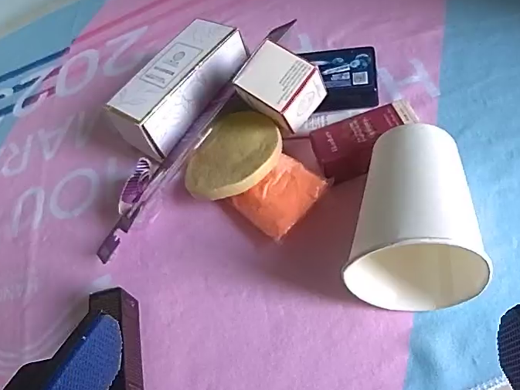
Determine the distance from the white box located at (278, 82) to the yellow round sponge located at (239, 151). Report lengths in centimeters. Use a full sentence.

A string stretched from the white box located at (278, 82) to the yellow round sponge located at (239, 151) would measure 5.3 centimeters.

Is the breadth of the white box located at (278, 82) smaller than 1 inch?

No.

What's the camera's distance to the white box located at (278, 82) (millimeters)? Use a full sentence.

The camera is separated from the white box located at (278, 82) by 290 millimeters.

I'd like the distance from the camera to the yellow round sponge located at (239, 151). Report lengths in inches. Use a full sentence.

From where the picture was taken, the yellow round sponge located at (239, 151) is about 12.2 inches away.

